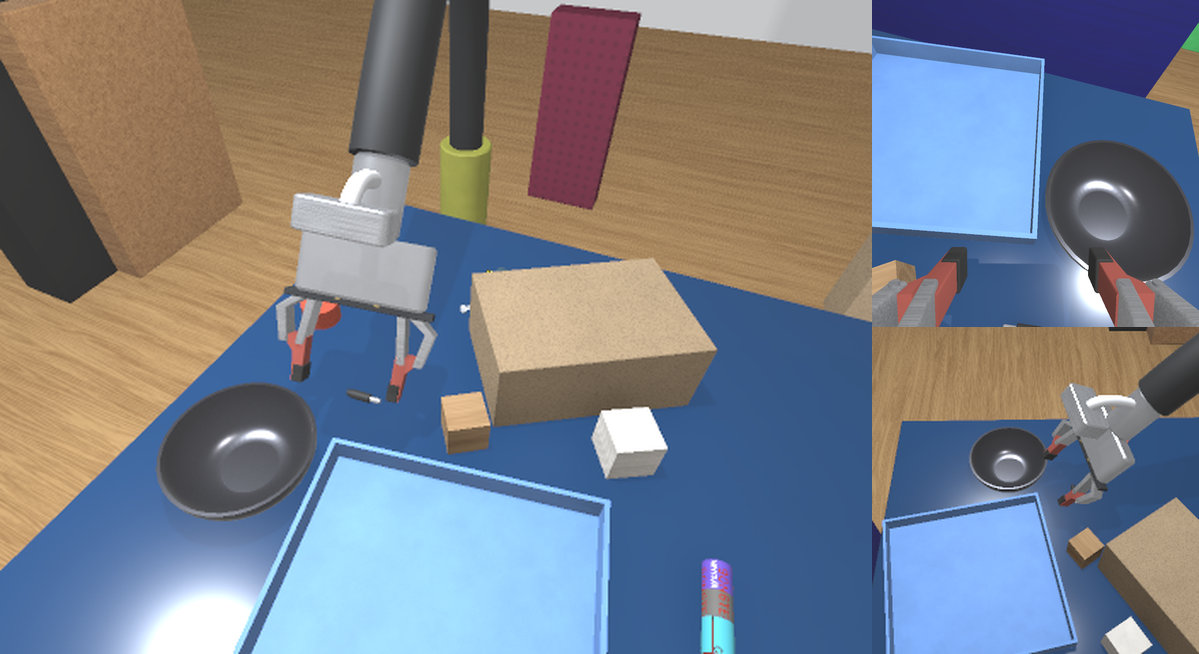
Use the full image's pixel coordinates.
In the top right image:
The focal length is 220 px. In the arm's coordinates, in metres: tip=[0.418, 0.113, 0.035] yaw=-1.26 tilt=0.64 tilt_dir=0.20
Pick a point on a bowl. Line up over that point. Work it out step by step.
Bowl: at (1120, 209)
Going straight down, the gripper lands at: (1021, 272)
Offset right in the image ≈ 0.103 m
Offset up in the image ≈ 0.060 m
Image right, in the arm's axes = (cos(yaw), sin(yaw)) = (cos(-1.26), sin(-1.26)) = (0.306, -0.952)
Image up, in the arm's axes = (-sin(yaw), cos(yaw)) = (0.952, 0.306)
Move = offset right × image right + offset up × image up = 0.103 × (0.306, -0.952) + 0.060 × (0.952, 0.306) = (0.089, -0.080) m
Goal = tip + move = (0.418, 0.113) + (0.089, -0.080) = (0.507, 0.033) m
Length of the move = √(0.089² + (-0.080)²) = 0.120 m
Lined up before moving (within 0.02 m)? 0.120 ≥ 0.02, so no
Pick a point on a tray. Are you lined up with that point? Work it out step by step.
Tray: at (955, 142)
Going straight down, the gripper lands at: (1021, 272)
Offset right in the image ≈ -0.081 m
Offset up in the image ≈ 0.135 m
Image right, in the arm's axes = (cos(yaw), sin(yaw)) = (cos(-1.26), sin(-1.26)) = (0.306, -0.952)
Image up, in the arm's axes = (-sin(yaw), cos(yaw)) = (0.952, 0.306)
Move = offset right × image right + offset up × image up = -0.081 × (0.306, -0.952) + 0.135 × (0.952, 0.306) = (0.104, 0.118) m
Goal = tip + move = (0.418, 0.113) + (0.104, 0.118) = (0.522, 0.231) m
Length of the move = √(0.104² + 0.118²) = 0.157 m
Lined up (within 0.02 m)? 0.157 ≥ 0.02, so no
